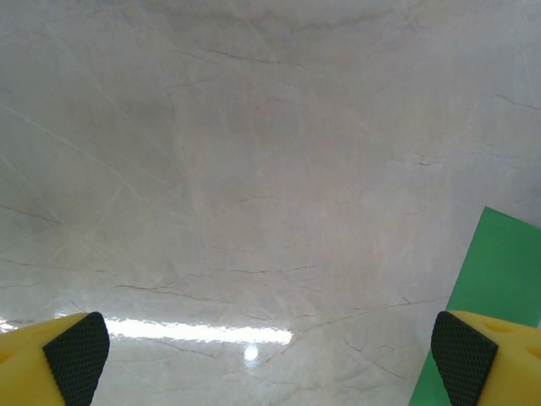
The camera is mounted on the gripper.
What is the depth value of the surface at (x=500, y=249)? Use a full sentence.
Measured from the camera, the surface at (x=500, y=249) is 21.2 cm away.
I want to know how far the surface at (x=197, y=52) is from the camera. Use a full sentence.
The distance from the camera to the surface at (x=197, y=52) is 12.5 cm.
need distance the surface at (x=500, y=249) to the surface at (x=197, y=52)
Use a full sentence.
Measured in 3D, the distance from the surface at (x=500, y=249) to the surface at (x=197, y=52) is 21.6 cm.
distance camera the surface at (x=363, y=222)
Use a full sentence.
Looking through the camera, the surface at (x=363, y=222) is about 16.8 cm away.
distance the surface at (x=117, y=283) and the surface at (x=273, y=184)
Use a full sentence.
The distance separating the surface at (x=117, y=283) and the surface at (x=273, y=184) is roughly 7.6 cm.
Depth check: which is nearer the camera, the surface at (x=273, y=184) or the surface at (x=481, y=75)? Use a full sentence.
Of the surface at (x=273, y=184) and the surface at (x=481, y=75), the shallower in depth is the surface at (x=273, y=184).
